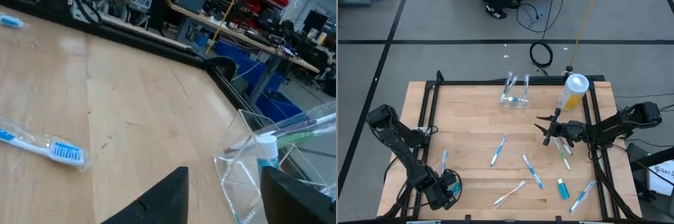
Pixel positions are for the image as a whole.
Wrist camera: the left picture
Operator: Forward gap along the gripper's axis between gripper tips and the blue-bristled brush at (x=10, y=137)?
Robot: 5.1 in.
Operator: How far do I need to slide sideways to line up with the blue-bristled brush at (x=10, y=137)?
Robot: 7.2 in left.
